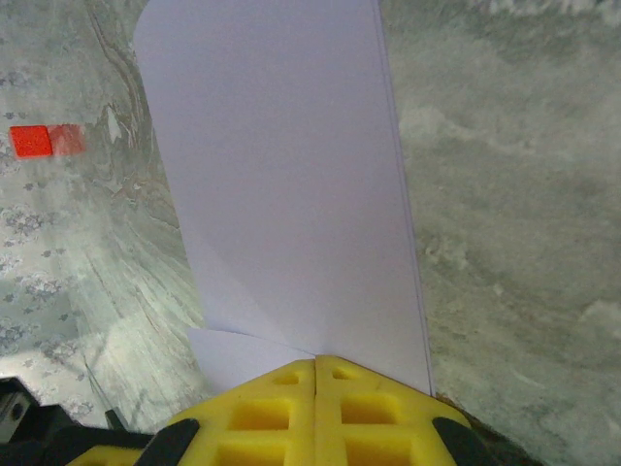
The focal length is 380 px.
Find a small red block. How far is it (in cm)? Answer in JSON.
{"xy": [31, 141], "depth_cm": 37.6}
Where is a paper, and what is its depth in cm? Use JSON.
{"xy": [270, 94], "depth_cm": 8.7}
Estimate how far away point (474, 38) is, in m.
0.05
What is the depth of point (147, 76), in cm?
14.2
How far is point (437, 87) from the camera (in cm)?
5.7
